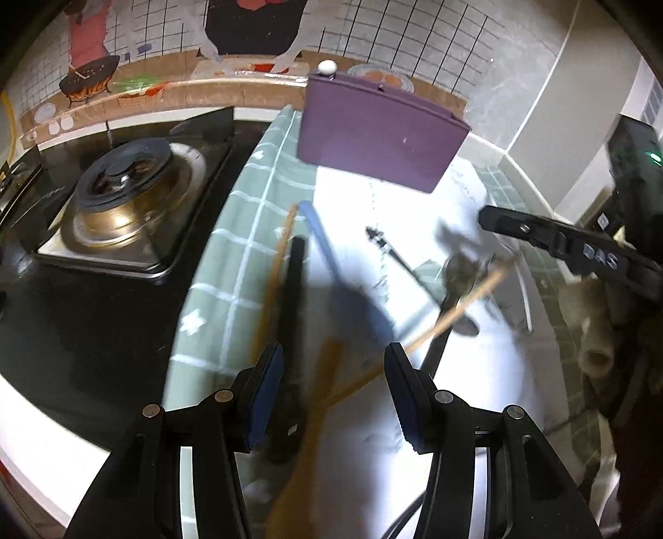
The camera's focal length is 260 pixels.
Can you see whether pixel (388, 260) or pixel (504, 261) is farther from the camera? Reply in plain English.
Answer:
Comparing how far pixel (388, 260) and pixel (504, 261) are from the camera, the farther is pixel (504, 261).
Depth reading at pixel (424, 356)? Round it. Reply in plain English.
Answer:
The distance from the camera to pixel (424, 356) is 18 cm.
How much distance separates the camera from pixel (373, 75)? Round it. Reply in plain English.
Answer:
Seen from the camera, pixel (373, 75) lies at a depth of 32 cm.
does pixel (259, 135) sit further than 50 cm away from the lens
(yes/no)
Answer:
no
